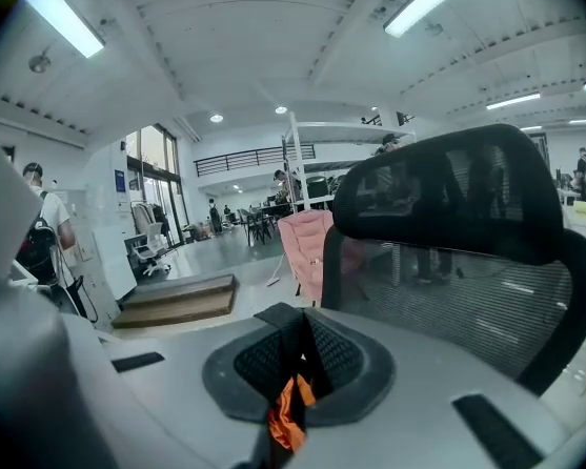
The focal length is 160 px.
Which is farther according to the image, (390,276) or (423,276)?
(390,276)

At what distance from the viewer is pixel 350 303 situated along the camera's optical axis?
357mm

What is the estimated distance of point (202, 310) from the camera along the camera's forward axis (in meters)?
1.559

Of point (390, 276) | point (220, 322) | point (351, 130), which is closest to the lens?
point (390, 276)

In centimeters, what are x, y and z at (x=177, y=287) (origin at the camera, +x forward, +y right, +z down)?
(201.9, -170.5, 78.0)

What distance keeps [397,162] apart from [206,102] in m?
2.668

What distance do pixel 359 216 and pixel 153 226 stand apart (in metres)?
3.341

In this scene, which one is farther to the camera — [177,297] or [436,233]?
[177,297]

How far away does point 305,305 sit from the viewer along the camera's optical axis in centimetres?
157.3

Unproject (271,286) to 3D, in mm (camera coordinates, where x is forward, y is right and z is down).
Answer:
(2073, -284, 696)

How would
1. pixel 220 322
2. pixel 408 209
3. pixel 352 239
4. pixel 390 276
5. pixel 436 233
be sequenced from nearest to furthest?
1. pixel 436 233
2. pixel 408 209
3. pixel 390 276
4. pixel 352 239
5. pixel 220 322

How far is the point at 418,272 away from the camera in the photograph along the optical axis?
0.232 metres

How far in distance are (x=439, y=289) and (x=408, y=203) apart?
0.154 metres

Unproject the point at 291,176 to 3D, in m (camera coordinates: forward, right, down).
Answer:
(2.126, -0.019, -0.808)

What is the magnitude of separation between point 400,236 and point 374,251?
0.250 feet

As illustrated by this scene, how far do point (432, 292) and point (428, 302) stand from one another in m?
0.019

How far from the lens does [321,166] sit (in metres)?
1.854

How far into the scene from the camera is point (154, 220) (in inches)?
126.24

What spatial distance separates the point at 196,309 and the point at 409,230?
6.778 feet

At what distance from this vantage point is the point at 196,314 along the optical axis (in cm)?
152.0

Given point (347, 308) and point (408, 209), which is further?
point (347, 308)

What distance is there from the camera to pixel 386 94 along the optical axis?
2.116 meters

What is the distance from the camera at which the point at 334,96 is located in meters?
2.009
